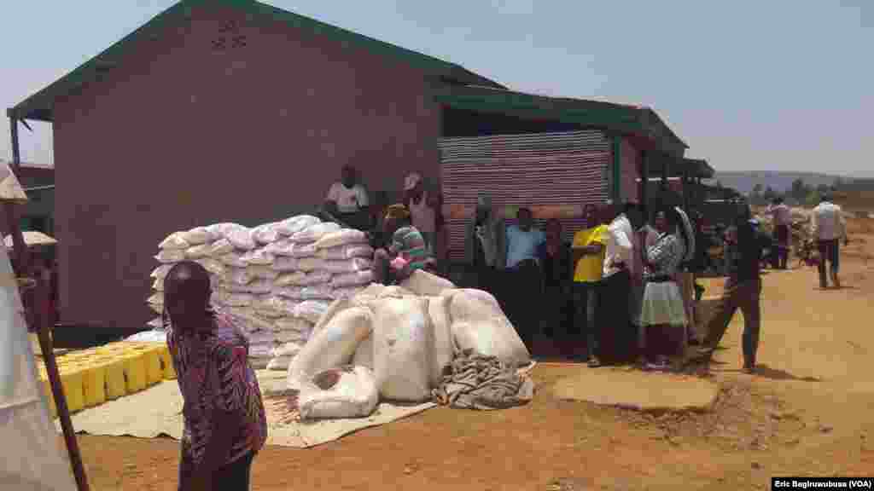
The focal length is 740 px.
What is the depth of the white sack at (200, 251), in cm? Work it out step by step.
Edge pixels: (186, 254), (211, 250)
Actual span ≈ 28.8 cm
Apparent span = sqrt((211 - 186)^2 + (254 - 250)^2) = 25 px
Depth = focal length * actual span / apparent span = 740 * 28.8 / 25 = 852.5 cm
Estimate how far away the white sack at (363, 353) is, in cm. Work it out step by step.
Edge pixels: (370, 333), (364, 366)
Actual span ≈ 30.3 cm
Apparent span = sqrt((370 - 364)^2 + (366 - 333)^2) = 34 px
Depth = focal length * actual span / apparent span = 740 * 30.3 / 34 = 659.5 cm
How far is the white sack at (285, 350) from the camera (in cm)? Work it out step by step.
Edge pixels: (275, 350), (300, 348)
Actual span ≈ 27.0 cm
Apparent span = sqrt((300 - 275)^2 + (350 - 348)^2) = 25 px
Depth = focal length * actual span / apparent span = 740 * 27.0 / 25 = 799.2 cm
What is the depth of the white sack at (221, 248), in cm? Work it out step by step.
Edge pixels: (210, 252), (234, 245)
Actual span ≈ 28.2 cm
Apparent span = sqrt((234 - 210)^2 + (252 - 245)^2) = 25 px
Depth = focal length * actual span / apparent span = 740 * 28.2 / 25 = 834.7 cm
